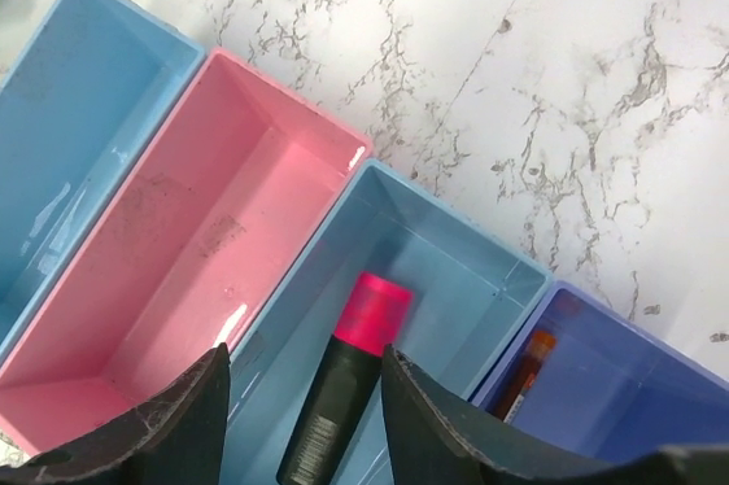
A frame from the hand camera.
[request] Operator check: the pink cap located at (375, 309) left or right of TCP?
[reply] Right.
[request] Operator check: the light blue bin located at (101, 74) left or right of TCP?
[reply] Left.
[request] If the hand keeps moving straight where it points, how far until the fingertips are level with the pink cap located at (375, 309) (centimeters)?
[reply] About 6cm.
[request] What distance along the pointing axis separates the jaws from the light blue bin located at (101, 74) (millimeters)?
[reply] About 157mm.
